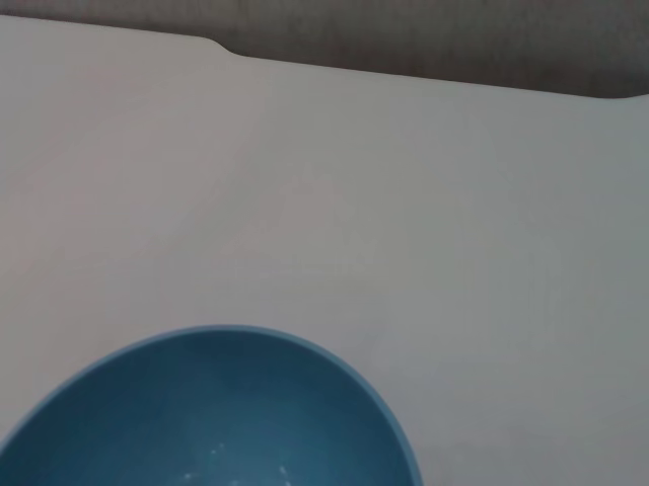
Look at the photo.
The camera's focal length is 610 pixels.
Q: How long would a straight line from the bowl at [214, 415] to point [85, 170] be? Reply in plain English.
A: The segment joining the bowl at [214, 415] and point [85, 170] has a length of 25.6 cm.
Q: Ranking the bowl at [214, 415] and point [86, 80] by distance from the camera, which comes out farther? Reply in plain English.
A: Between the bowl at [214, 415] and point [86, 80], the greater distance from the camera belongs to point [86, 80].
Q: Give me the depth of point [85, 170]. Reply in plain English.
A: Along the camera's viewing axis, point [85, 170] is 44.6 cm out.
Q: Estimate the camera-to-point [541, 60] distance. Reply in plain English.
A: The camera is separated from point [541, 60] by 48.8 cm.
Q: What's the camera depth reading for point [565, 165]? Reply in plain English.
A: In camera coordinates, point [565, 165] has a depth of 40.7 cm.
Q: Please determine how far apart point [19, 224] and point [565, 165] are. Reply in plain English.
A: The 3D distance between point [19, 224] and point [565, 165] comes to 36.2 cm.
